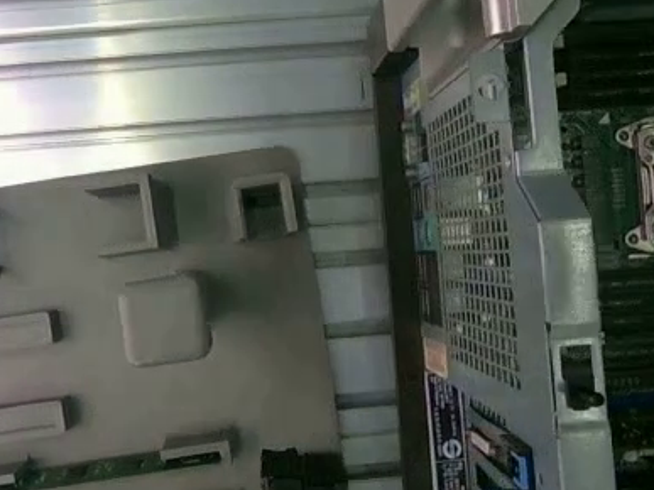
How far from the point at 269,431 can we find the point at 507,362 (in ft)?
0.53

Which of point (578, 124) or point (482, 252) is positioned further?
point (578, 124)

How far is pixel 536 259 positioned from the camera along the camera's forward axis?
0.22 meters

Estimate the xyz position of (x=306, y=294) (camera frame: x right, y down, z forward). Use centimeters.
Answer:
(-1.2, 2.7, 36.9)

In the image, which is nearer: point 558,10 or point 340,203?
point 558,10

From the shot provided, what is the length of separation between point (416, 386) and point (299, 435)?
0.07 meters

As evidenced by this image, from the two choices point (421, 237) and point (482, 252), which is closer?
point (482, 252)

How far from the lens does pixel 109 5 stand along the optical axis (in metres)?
0.36

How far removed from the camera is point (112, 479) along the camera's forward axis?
0.35 metres

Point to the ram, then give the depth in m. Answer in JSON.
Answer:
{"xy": [85, 472], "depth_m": 0.348}

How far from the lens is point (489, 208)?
10.07 inches

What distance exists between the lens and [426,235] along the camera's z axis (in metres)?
0.34

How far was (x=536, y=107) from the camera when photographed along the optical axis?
9.09 inches

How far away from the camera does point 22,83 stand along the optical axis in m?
0.36

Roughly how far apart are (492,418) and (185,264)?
0.17 metres

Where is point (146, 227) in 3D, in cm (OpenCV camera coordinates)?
(-8.8, -0.9, 32.0)

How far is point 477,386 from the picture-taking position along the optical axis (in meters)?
0.28

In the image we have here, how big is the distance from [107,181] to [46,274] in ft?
0.23
